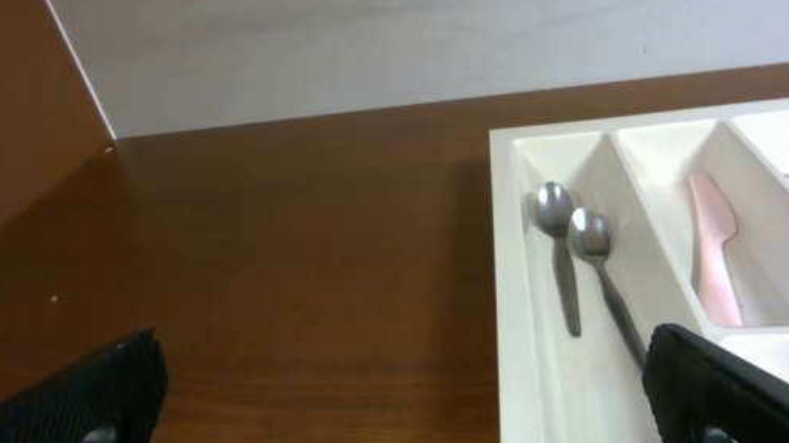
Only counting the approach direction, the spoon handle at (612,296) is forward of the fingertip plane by 7.1 in.
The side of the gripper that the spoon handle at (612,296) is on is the right.
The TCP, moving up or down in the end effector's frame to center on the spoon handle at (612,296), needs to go 5.3 in down.
